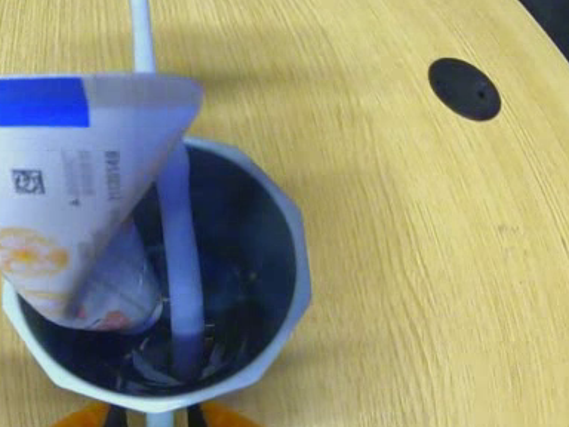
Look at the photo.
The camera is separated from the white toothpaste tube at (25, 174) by 5.3 cm.
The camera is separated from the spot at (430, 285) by 22.5 cm.
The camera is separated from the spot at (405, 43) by 29.4 cm.
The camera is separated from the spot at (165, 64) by 24.9 cm.
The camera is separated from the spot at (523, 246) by 24.7 cm.
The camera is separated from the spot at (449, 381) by 20.6 cm.
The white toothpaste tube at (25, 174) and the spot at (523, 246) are 26.0 cm apart.
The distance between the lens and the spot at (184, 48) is 25.6 cm.
